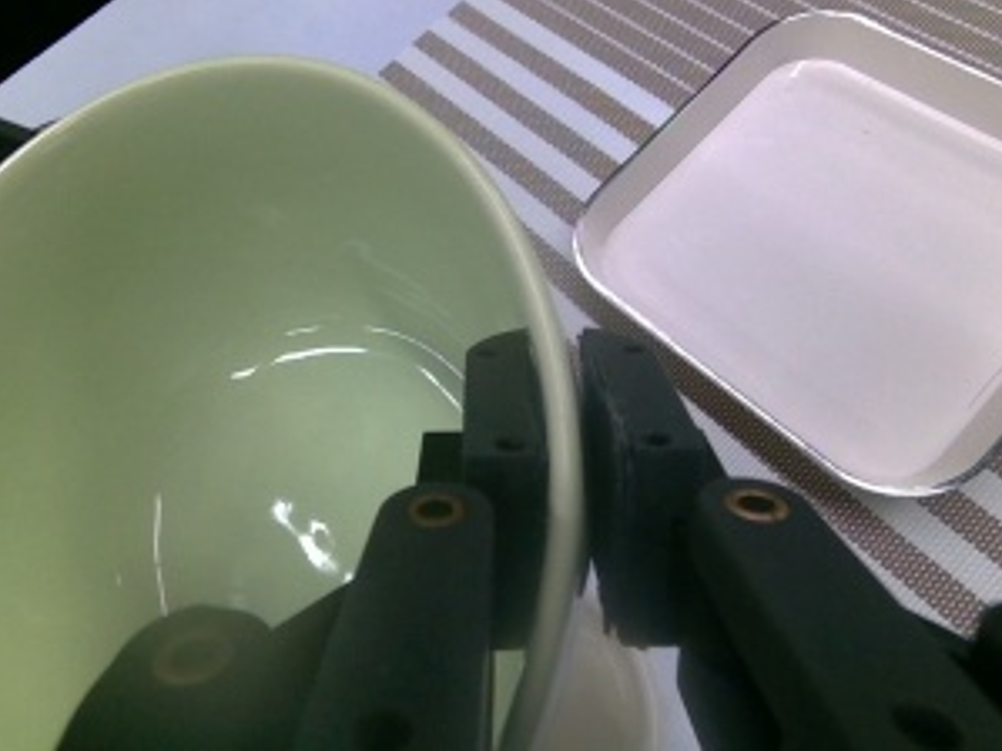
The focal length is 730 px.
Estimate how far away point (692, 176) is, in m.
0.283
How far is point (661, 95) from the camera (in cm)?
30.4
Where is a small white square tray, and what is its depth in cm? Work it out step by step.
Pixel: (876, 233)
Edges: (740, 398), (993, 81)
Size in pixels = √((993 - 740)² + (398 - 81)²) = 406 px
Physical size ≈ 14.7 cm
Distance from the camera = focal length · physical size / size in pixels = 730 · 14.7 / 406 = 26.4 cm
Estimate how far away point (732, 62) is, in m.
0.282
